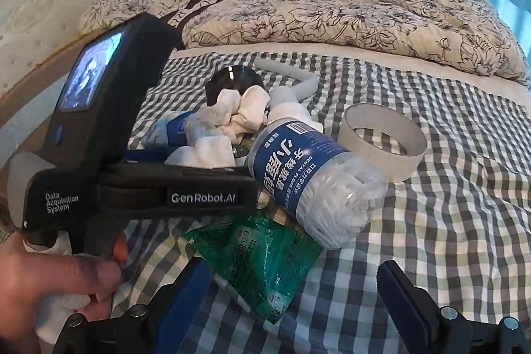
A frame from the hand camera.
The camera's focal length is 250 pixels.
<question>Counting pixel rows from the top of the image, which of the green packet at pixel [262, 257] or the plastic bottle at pixel [322, 183] has the lower row index?</question>
<answer>the plastic bottle</answer>
<question>In OpenGL-style texture coordinates with v = 0 at the bottom of the image, which has the smaller v, the green packet at pixel [262, 257] or the plastic bottle at pixel [322, 183]?</question>
<answer>the green packet</answer>
